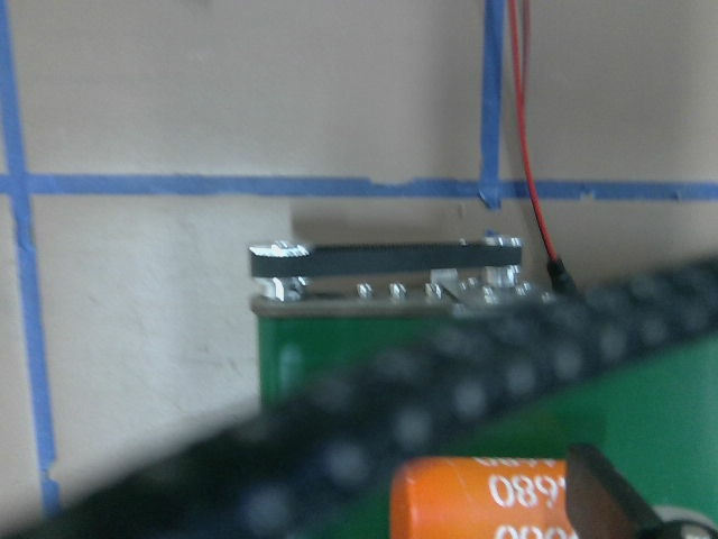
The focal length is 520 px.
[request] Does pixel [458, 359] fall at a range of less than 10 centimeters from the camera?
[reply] no
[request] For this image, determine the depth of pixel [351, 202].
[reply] 27.1 centimeters
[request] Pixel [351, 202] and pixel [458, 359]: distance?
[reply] 11.1 centimeters
